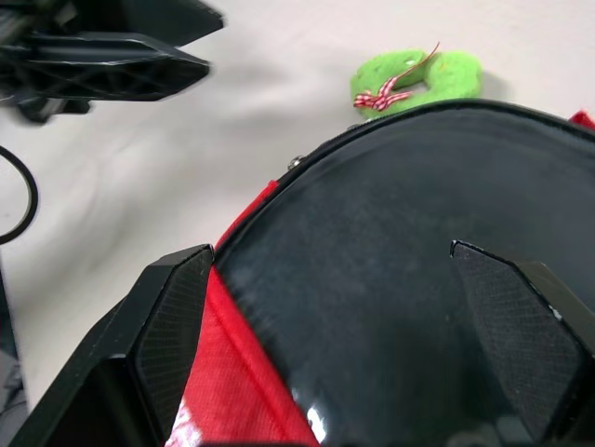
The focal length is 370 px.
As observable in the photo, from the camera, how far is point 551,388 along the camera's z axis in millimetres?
66

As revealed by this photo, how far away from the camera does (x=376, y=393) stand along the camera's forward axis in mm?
126

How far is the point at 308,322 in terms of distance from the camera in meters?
0.145

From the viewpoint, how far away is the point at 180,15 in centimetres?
17.8

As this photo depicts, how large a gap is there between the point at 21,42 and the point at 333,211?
14.4 cm

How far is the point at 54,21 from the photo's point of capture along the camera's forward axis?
0.150 m

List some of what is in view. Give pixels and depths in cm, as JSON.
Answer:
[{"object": "table tennis paddle", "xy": [409, 280], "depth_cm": 14.5}]

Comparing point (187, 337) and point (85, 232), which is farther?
point (85, 232)

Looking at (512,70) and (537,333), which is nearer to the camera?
(537,333)

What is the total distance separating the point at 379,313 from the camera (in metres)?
0.141

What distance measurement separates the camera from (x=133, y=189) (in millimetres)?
271

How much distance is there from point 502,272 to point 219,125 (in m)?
0.232

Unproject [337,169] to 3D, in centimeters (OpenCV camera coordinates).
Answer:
(2.2, -2.7, 18.2)

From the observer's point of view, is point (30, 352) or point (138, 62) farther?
point (30, 352)

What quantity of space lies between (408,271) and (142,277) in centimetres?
10.5

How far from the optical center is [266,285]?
159 mm

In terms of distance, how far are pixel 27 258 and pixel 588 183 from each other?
343mm

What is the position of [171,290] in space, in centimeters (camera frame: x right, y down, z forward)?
(-2.5, 1.4, 7.4)
